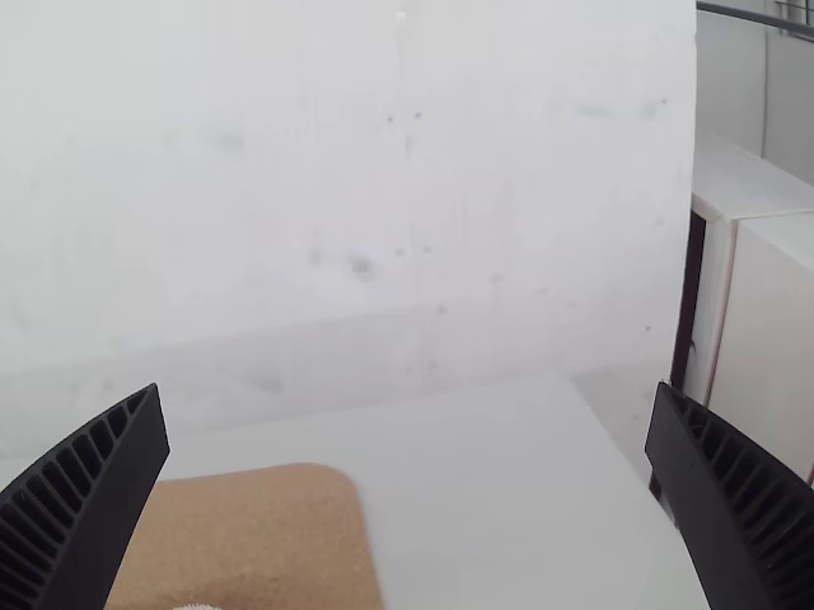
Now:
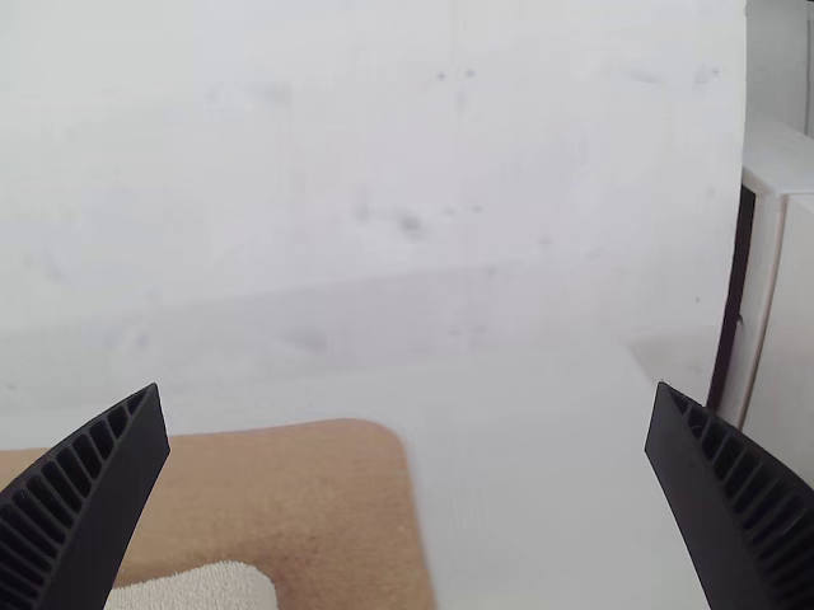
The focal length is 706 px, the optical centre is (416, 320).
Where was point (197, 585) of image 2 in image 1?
out of view
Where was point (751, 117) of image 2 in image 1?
[702, 141]
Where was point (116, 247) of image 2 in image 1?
[77, 293]
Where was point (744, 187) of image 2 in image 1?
[695, 214]
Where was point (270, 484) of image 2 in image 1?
[232, 528]
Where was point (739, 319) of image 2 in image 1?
[691, 345]
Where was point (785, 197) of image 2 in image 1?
[735, 222]
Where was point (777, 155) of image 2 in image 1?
[728, 180]
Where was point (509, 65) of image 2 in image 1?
[455, 106]
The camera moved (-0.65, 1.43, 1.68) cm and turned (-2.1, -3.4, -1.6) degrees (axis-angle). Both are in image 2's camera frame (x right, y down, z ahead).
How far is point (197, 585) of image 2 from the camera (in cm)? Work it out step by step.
Match in image 1: out of view, so can't triangulate
Depth ≈ 33.6 cm
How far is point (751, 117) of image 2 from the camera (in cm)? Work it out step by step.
Match in image 1: (702, 141)
Lens distortion: too large to triangulate
Depth ≈ 102.4 cm
